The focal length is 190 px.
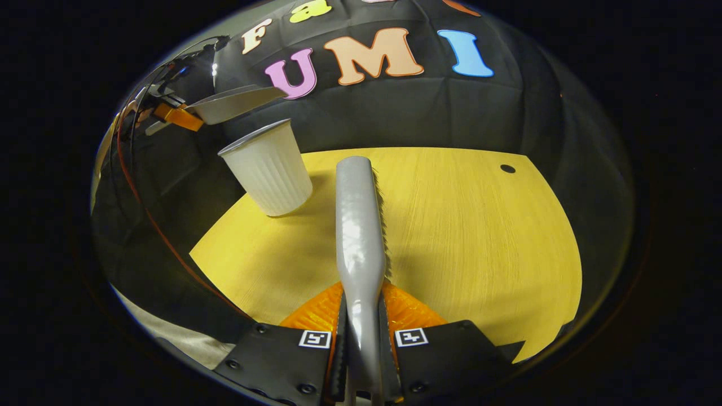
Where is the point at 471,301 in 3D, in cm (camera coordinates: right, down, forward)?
(14.4, 11.6, 17.9)

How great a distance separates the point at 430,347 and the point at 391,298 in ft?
0.19

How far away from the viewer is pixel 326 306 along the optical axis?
10.2 cm

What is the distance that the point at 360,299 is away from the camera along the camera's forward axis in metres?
0.10

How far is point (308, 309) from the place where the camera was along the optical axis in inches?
3.84

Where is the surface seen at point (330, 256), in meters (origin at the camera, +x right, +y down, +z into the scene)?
(-0.043, 0.066, 0.295)

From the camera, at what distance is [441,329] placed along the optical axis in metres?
0.07

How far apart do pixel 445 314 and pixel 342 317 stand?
16.0 centimetres

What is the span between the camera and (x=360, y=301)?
0.10 metres

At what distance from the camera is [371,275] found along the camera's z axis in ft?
0.37

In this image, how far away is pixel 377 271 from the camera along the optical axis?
114mm

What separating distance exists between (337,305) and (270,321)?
197 mm

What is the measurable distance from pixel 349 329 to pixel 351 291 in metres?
0.03

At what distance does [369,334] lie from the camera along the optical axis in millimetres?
89

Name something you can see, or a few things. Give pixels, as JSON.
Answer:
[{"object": "white ribbed bin", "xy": [267, 169]}, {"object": "small broom", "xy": [360, 225]}, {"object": "yellow desktop", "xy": [479, 237]}]
